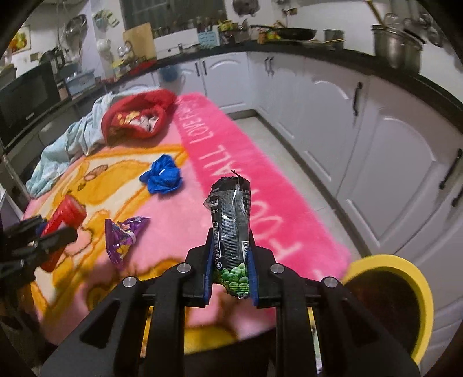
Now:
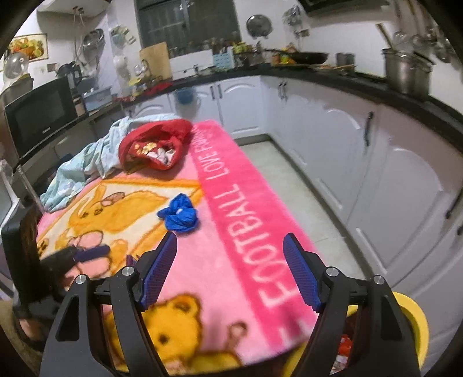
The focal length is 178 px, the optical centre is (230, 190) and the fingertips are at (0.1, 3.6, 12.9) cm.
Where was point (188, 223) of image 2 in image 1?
[171, 182]
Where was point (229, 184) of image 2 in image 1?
[214, 145]
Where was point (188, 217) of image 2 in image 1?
[171, 176]
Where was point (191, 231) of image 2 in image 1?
[174, 192]
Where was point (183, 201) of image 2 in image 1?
[166, 162]
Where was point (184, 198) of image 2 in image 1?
[167, 159]
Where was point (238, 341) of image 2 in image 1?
[232, 310]
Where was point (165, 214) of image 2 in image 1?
[148, 177]
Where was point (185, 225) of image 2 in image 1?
[168, 185]
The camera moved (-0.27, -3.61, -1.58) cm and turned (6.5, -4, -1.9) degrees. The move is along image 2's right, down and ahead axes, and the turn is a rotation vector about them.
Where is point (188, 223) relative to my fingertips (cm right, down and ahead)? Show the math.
In image 1: (171, 182)
Lens distortion: small
Corrected for the turn = (171, 182) rotated by (-6.5, 4, 1.9) degrees = (184, 200)
Shift in y = 200 - 223 = -23 px
Pixels from centre = 200 - 190 = 10 px
Depth = (focal length * move down - pixels from centre * move ahead) / shift = (178 * (-3.61) - 10 * (-1.58)) / (-23) = (-642.58 - (-15.8)) / (-23) = -626.78 / (-23) = 27.3 cm
Right of the camera: about -6.6 cm
Down from the camera: about 5.2 cm
Offset = (right, down, depth) - fingertips = (-6.6, 5.2, 27.3) - (0.1, 3.6, 12.9) = (-6.7, 1.6, 14.4) cm
Would closing now pinch that exact spot? no
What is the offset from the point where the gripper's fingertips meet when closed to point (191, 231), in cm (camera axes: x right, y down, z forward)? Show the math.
In image 1: (174, 192)
Lens distortion: small
Corrected for the turn = (174, 192) rotated by (-6.5, 4, 1.9) degrees = (187, 210)
Shift in y = 210 - 231 = -21 px
Pixels from centre = 210 - 190 = 20 px
Depth = (focal length * move down - pixels from centre * move ahead) / shift = (178 * (-3.61) - 20 * (-1.58)) / (-21) = (-642.58 - (-31.6)) / (-21) = -610.98 / (-21) = 29.1 cm
Right of the camera: about -6.6 cm
Down from the camera: about 7.0 cm
Offset = (right, down, depth) - fingertips = (-6.6, 7.0, 29.1) - (0.1, 3.6, 12.9) = (-6.7, 3.4, 16.2) cm
Would closing now pinch that exact spot? no
